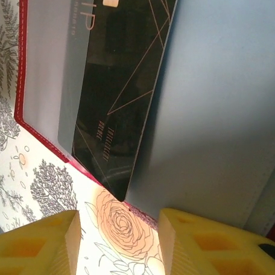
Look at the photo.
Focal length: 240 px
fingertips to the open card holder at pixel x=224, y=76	0.065 m
